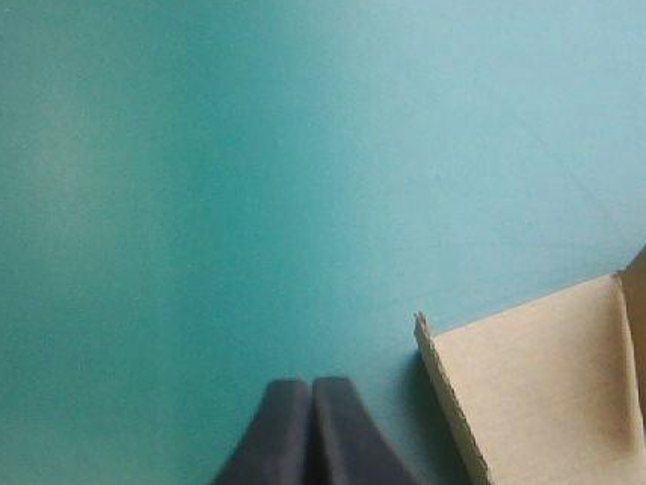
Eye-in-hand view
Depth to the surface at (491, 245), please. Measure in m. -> 0.382
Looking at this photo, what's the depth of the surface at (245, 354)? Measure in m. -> 0.374
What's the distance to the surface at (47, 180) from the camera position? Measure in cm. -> 41.2
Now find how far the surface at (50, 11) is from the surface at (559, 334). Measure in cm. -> 34.2
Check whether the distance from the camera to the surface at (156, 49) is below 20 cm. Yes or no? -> no
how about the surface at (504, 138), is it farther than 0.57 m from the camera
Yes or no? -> no
